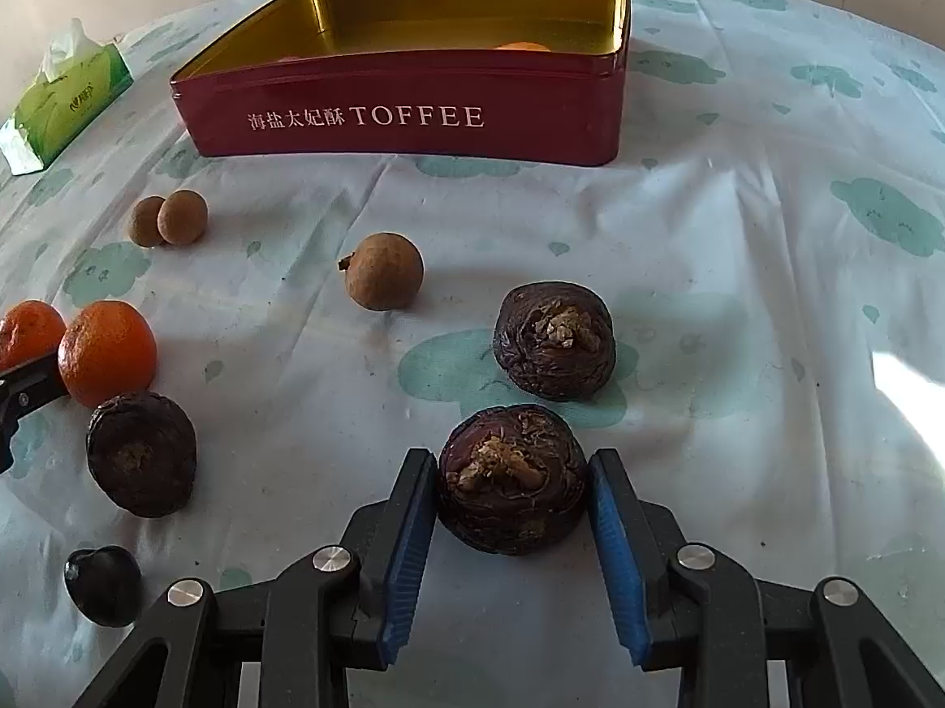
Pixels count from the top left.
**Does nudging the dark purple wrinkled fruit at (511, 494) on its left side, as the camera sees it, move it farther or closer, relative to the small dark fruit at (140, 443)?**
farther

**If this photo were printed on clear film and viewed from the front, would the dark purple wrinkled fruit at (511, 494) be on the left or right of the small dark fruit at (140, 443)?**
right

